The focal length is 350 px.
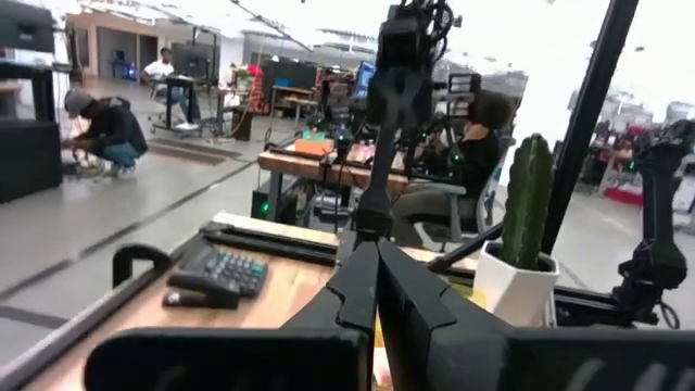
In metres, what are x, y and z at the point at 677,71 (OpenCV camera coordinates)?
(4.083, -1.587, 4.348)

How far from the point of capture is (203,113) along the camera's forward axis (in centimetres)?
564.3

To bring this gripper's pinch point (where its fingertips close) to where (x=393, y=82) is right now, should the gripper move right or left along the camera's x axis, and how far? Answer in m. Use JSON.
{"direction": "right", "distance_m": 0.043}

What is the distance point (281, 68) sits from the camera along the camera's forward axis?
5.365 meters

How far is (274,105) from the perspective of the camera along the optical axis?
18.139 feet

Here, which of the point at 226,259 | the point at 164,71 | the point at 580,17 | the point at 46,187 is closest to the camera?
the point at 226,259

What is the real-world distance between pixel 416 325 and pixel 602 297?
94.6 cm

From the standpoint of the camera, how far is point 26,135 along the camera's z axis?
109.91 inches

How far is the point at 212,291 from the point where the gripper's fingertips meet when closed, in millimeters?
539

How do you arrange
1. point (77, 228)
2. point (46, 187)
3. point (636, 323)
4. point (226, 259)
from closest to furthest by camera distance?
point (226, 259), point (636, 323), point (77, 228), point (46, 187)

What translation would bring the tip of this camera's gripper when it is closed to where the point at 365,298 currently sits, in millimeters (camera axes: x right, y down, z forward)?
(-7, 1, -40)

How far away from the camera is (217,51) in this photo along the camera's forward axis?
17.263 feet

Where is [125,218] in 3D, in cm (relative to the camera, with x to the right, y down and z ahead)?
(-181.4, 16.6, 281.9)

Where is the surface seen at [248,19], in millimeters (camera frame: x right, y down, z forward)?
(-1499, -2643, 5148)

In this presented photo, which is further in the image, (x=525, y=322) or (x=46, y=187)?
(x=46, y=187)

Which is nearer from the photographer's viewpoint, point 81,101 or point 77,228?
point 77,228

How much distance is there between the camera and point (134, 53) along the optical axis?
5186mm

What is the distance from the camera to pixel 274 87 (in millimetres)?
5442

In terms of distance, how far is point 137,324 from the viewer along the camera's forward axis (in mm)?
517

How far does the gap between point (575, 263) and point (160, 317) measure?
12.244 feet

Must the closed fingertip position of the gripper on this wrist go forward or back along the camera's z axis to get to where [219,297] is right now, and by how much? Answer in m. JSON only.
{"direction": "forward", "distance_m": 0.469}

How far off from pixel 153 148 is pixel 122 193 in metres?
1.877

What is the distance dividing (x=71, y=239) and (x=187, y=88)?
369.8 centimetres

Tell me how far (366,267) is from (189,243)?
0.750 m

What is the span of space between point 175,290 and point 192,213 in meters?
2.787

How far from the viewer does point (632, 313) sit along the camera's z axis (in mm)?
757

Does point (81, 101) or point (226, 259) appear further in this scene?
point (81, 101)
